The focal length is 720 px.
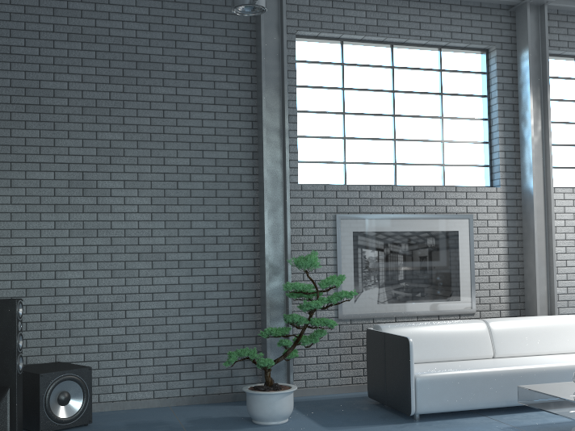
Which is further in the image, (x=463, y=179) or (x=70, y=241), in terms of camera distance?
(x=463, y=179)

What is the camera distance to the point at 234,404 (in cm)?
637

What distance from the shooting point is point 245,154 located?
6711mm

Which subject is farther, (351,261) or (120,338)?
(351,261)

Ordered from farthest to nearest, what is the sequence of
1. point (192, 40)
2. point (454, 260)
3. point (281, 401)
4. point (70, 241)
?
1. point (454, 260)
2. point (192, 40)
3. point (70, 241)
4. point (281, 401)

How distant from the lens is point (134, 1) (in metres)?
6.52

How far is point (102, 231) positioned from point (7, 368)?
1680mm

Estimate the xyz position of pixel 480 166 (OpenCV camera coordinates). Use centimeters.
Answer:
(205, -52, 763)

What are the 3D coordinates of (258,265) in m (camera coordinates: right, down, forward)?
(-0.27, 0.47, 6.67)

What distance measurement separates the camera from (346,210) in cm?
696

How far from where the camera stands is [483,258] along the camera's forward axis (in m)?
7.35

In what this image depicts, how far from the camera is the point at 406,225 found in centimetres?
711

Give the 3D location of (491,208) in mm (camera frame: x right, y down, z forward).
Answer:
(2110, -70, 7412)

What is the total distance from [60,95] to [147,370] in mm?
2535

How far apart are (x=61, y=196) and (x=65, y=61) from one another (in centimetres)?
119

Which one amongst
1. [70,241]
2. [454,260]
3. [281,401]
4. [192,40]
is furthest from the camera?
[454,260]

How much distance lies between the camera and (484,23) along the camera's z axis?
24.7 ft

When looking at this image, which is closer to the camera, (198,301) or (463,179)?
(198,301)

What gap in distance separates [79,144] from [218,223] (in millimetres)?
1408

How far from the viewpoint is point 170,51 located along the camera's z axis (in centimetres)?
658

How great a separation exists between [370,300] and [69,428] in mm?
2988

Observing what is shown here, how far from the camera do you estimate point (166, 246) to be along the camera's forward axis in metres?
6.45

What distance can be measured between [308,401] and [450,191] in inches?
101
